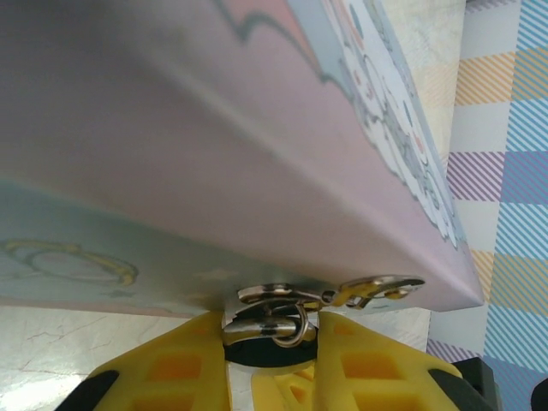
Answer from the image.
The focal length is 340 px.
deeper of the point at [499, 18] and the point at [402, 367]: point at [499, 18]
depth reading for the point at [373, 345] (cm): 7.2
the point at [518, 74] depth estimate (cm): 57.2
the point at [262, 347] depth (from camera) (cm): 7.8
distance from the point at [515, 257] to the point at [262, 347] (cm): 63.1
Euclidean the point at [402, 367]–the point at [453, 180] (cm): 64.5
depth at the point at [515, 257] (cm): 55.4
